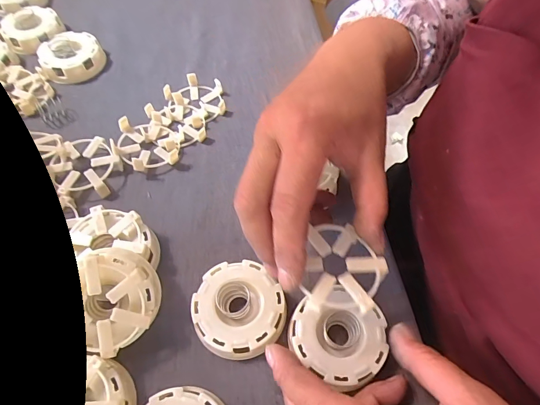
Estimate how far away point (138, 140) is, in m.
0.34
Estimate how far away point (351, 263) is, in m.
0.22
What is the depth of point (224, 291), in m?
0.25
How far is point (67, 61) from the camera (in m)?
0.40
